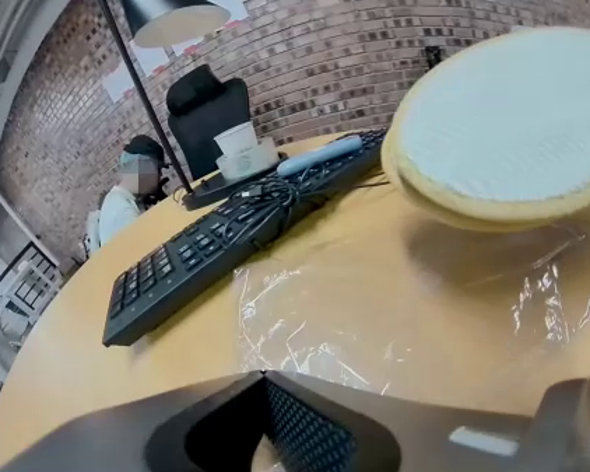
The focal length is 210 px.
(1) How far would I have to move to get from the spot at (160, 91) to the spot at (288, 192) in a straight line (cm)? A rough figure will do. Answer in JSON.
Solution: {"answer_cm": 166}
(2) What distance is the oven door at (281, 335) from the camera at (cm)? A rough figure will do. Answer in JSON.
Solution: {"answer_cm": null}
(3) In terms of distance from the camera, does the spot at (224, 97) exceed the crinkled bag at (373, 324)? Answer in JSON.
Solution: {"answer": true}
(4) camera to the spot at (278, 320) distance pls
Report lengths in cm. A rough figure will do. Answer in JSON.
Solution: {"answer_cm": 14}
